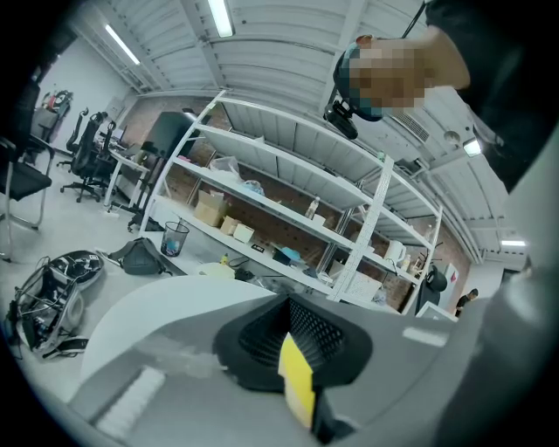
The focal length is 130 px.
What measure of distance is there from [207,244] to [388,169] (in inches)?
84.00

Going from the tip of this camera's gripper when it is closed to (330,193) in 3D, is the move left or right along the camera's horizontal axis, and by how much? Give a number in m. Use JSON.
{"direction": "right", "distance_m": 0.486}

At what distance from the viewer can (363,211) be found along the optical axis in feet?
3.79

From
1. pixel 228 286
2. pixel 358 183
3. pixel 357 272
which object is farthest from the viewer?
pixel 358 183

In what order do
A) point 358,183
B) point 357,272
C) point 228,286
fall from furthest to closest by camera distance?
point 358,183
point 357,272
point 228,286

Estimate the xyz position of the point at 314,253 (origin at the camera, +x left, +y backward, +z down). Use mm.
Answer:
(-390, -1612, 340)

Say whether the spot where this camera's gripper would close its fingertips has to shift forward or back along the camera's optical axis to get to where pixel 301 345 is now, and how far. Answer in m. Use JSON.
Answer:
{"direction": "back", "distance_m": 0.025}

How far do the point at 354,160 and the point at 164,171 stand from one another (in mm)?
1909

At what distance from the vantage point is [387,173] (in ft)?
3.25

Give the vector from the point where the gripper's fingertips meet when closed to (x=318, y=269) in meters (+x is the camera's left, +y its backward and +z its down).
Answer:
(-0.421, -1.415, 0.464)

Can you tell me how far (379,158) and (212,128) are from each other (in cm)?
163.5

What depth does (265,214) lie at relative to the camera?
1.60 m

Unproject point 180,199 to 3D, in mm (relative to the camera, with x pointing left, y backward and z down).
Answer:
(1467, -1591, -390)

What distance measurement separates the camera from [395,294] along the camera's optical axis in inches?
63.23

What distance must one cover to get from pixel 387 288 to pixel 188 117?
12.364 feet

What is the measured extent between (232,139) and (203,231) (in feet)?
3.67

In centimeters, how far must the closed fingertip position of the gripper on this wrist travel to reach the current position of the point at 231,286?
28.4

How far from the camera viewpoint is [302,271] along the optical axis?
1115 mm

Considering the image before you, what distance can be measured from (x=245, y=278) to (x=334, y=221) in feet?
4.07

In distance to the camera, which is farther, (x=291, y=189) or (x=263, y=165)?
(x=291, y=189)

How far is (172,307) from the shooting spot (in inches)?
6.75

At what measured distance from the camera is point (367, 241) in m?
0.98

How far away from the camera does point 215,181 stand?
1.04m

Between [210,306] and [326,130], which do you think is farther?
[326,130]

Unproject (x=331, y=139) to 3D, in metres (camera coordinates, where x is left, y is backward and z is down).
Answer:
(-0.459, -1.072, -0.829)

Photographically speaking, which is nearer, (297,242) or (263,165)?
(263,165)

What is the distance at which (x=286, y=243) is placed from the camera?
160.6 cm
